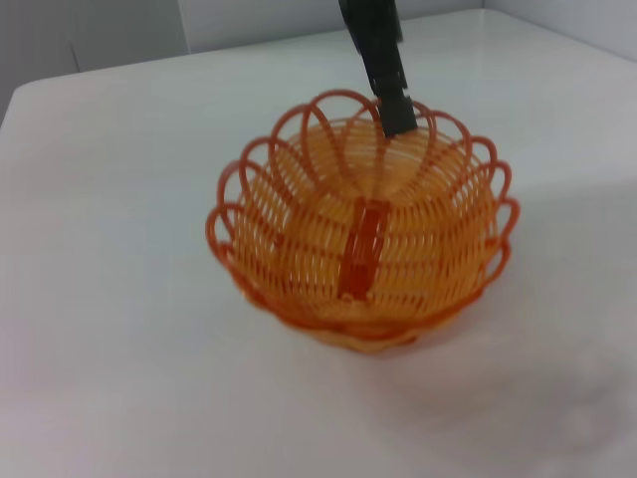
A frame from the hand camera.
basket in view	yes
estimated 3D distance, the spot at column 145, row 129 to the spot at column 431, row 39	0.350 meters
